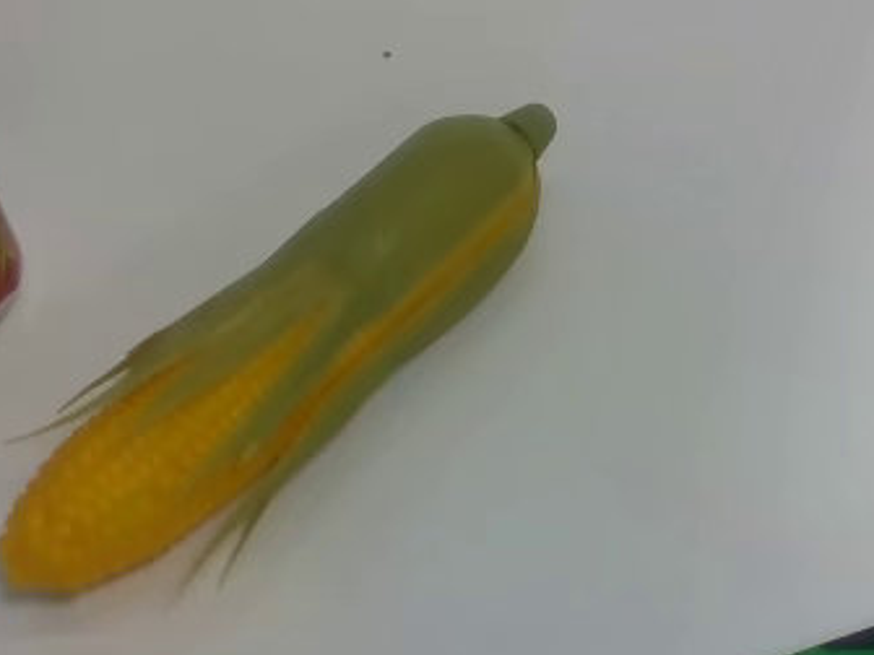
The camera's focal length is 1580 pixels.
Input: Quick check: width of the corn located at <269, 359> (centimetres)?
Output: 5.0 centimetres
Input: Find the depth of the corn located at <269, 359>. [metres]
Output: 0.419 metres
